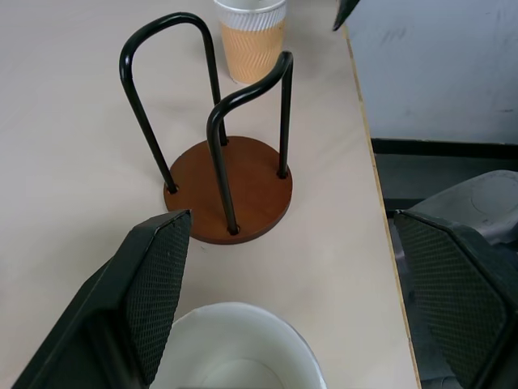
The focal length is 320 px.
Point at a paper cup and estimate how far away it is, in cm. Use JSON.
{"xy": [252, 23], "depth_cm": 29.0}
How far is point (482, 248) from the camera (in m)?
0.071
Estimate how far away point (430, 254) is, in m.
0.082
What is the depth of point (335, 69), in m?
0.362
